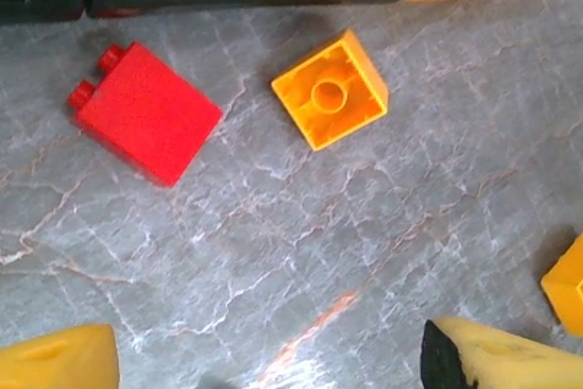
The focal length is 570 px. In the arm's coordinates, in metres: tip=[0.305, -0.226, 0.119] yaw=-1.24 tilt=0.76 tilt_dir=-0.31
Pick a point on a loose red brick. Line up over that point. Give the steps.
Loose red brick: at (146, 112)
Where the gripper would land: (110, 285)
Error right in the picture: about 0.007 m
Error up in the picture: about 0.056 m
Picture right, in the arm's axes = (cos(yaw), sin(yaw)) = (cos(-1.24), sin(-1.24)) = (0.325, -0.946)
Picture up, in the arm's axes = (-sin(yaw), cos(yaw)) = (0.946, 0.325)
Move = error right * picture right + error up * picture up = 0.007 * (0.325, -0.946) + 0.056 * (0.946, 0.325) = (0.055, 0.012) m
Target = tip + move = (0.305, -0.226) + (0.055, 0.012) = (0.360, -0.214) m
Length of the move = sqrt(0.055^2 + 0.012^2) = 0.056 m
Lined up before the move (within 0.02 m)? 0.056 >= 0.02, so no
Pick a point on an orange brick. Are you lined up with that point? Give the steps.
Orange brick: at (330, 87)
Where the gripper would land: (110, 285)
Error right in the picture: about 0.076 m
Error up in the picture: about 0.069 m
Picture right, in the arm's axes = (cos(yaw), sin(yaw)) = (cos(-1.24), sin(-1.24)) = (0.325, -0.946)
Picture up, in the arm's axes = (-sin(yaw), cos(yaw)) = (0.946, 0.325)
Move = error right * picture right + error up * picture up = 0.076 * (0.325, -0.946) + 0.069 * (0.946, 0.325) = (0.090, -0.049) m
Target = tip + move = (0.305, -0.226) + (0.090, -0.049) = (0.395, -0.275) m
Length of the move = sqrt(0.090^2 + (-0.049)^2) = 0.102 m
Lined up (within 0.02 m)? 0.102 >= 0.02, so no
